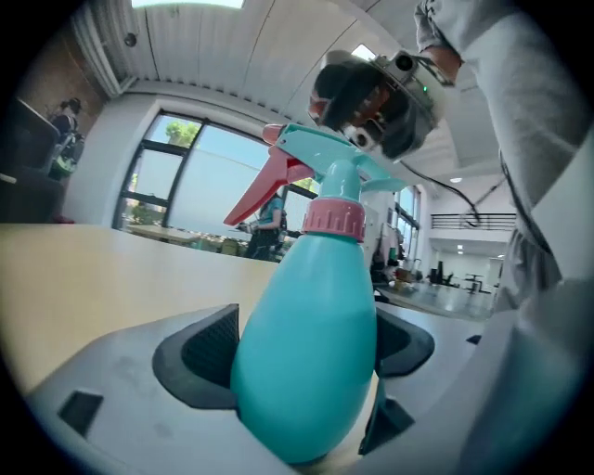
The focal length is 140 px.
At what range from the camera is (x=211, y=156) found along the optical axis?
1.85 m

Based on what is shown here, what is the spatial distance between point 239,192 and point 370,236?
2542mm

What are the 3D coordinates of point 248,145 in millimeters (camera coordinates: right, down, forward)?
(-935, -1646, 2126)

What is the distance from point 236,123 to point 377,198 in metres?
3.63

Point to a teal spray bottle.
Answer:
[305,353]

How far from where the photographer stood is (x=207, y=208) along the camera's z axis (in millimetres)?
1906

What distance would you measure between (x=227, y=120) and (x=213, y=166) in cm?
81.6

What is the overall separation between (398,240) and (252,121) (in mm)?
4148

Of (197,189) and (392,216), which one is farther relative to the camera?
(392,216)

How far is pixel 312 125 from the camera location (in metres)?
2.05

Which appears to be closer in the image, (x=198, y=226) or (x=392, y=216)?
(x=198, y=226)

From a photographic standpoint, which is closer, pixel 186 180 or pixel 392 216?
pixel 186 180

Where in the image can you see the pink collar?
(333, 218)

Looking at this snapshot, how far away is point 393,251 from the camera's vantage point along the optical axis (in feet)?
10.19

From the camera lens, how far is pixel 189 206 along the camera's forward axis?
177.0cm

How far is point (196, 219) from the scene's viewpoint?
6.014ft

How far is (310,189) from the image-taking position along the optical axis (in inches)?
109.65

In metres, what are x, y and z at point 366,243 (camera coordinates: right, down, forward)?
(1.246, 0.101, 2.559)

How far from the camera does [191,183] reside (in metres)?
1.75
